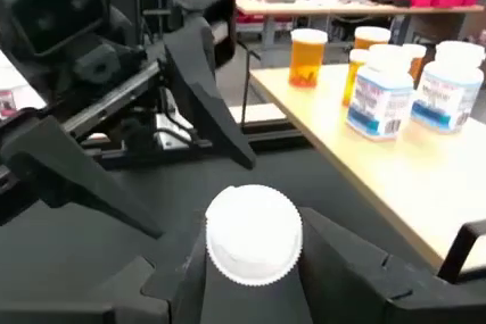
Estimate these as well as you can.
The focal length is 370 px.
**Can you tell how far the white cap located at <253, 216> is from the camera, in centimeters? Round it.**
10

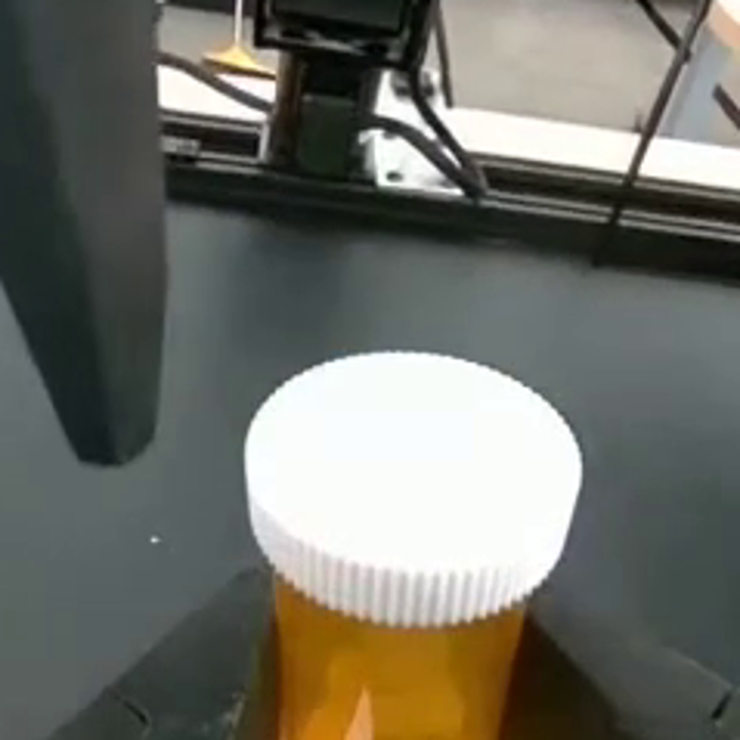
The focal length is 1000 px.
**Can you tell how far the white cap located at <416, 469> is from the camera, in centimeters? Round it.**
8

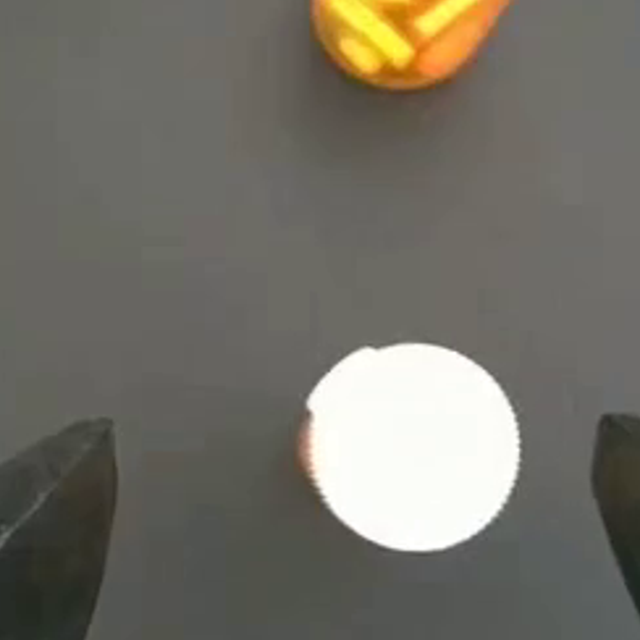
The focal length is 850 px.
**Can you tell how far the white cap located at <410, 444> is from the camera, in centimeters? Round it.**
11

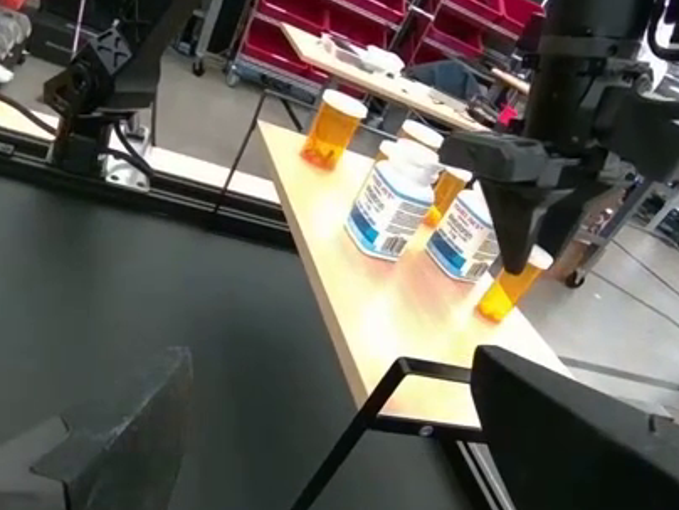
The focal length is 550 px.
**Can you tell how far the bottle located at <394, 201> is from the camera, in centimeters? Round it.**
39

